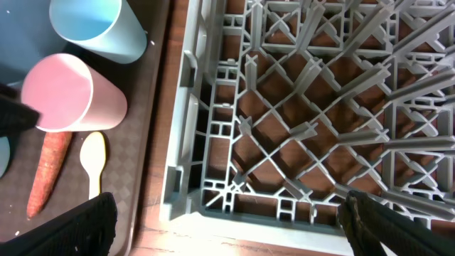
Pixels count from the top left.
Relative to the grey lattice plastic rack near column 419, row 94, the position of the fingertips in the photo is lower.
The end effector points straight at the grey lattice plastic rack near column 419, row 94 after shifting 19.0 centimeters right and 0.6 centimeters up.
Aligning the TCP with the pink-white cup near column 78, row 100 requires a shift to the left.
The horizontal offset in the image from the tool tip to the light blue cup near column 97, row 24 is 15.3 centimeters left.
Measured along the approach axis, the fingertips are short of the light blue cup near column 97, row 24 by 22.3 centimeters.
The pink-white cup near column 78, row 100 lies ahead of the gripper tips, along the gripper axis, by 17.0 centimeters.
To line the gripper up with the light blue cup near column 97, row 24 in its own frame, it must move 6.9 centimeters up.
